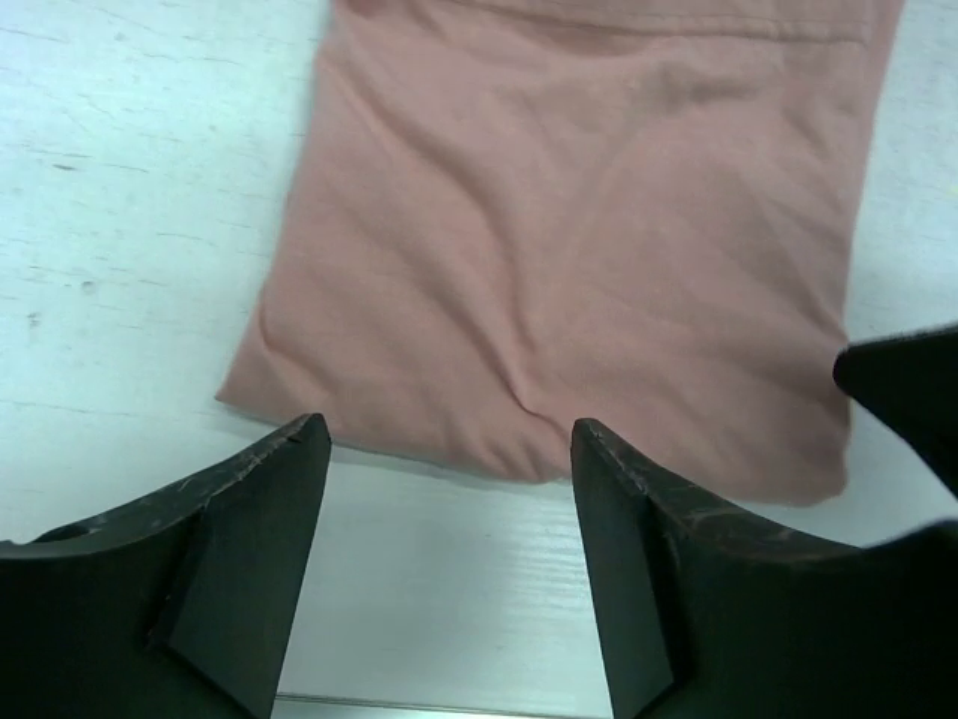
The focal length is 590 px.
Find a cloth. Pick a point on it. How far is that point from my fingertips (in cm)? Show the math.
Where the fingertips would meet: at (446, 431), depth ≈ 14.9 cm
Cloth: at (566, 210), depth ≈ 21.1 cm
Ahead = object depth - fingertip depth = 21.1 - 14.9 = 6.2 cm
Right of the fingertips ≈ 4.1 cm
Down from the fingertips ≈ -7.2 cm
Total distance = √(ahead² + right² + down²) = √(6.2² + 4.1² + (-7.2)²) = 10.3 cm
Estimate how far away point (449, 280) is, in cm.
20.5
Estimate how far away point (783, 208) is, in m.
0.218
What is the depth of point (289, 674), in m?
0.208
